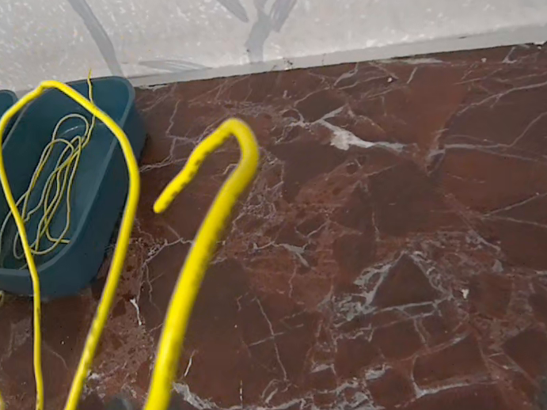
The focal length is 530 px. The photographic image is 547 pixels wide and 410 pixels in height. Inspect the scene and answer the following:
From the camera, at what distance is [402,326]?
434 millimetres

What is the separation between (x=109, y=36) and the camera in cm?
67.1

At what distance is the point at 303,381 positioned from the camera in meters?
0.427

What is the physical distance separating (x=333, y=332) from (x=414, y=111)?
212mm

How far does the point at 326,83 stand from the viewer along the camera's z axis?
1.920ft

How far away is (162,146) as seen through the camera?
23.52 inches

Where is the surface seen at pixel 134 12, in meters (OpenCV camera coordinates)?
(-0.174, -0.227, 0.633)

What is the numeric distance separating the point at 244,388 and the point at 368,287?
11.8 cm

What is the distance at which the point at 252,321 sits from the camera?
1.508 feet

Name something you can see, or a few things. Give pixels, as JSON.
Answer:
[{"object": "cable", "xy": [187, 294]}]

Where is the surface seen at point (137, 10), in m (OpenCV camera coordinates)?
(-0.169, -0.227, 0.629)

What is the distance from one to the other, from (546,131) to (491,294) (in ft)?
0.471

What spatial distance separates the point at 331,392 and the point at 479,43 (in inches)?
13.55

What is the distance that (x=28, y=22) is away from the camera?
2.191 ft

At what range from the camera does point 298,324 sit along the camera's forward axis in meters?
0.450
